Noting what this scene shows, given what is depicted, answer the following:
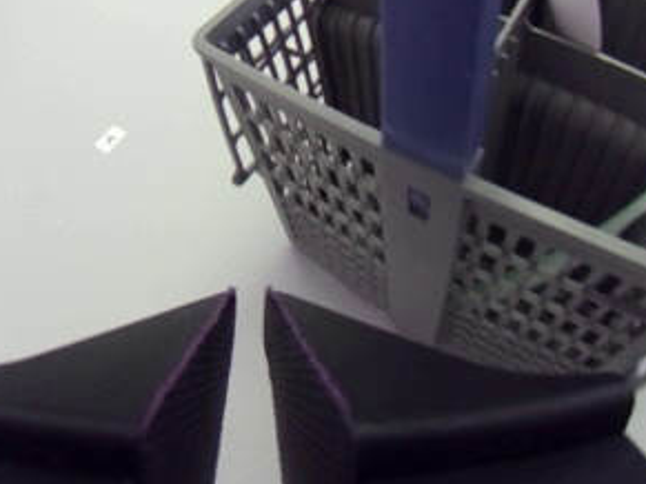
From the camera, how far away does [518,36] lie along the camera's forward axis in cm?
14.8

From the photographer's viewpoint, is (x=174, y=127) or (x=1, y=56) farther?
(x=1, y=56)

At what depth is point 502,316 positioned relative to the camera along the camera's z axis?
152 millimetres

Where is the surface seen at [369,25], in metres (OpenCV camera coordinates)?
(0.019, -0.081, 0.177)

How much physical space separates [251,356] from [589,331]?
0.132m

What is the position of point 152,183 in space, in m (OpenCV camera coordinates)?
(-0.092, -0.031, 0.259)

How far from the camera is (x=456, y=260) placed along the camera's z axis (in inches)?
5.55

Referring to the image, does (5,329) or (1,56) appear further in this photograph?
(1,56)

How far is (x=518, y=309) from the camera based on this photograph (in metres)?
0.144

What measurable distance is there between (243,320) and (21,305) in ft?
0.409

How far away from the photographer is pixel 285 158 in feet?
0.547

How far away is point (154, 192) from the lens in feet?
0.839

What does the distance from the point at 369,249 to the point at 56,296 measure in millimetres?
163

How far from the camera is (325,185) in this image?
0.162m

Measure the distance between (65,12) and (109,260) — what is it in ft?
0.911

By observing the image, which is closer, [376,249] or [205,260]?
[376,249]

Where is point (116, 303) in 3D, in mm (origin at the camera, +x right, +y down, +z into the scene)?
(-97, 31, 226)

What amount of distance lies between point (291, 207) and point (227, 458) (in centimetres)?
10.4

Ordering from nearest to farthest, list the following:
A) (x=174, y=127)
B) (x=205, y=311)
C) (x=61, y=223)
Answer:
(x=205, y=311)
(x=61, y=223)
(x=174, y=127)

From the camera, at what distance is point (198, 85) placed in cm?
29.0

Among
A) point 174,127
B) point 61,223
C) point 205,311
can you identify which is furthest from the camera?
point 174,127

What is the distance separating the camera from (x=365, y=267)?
0.191 m

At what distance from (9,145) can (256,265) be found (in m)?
0.209
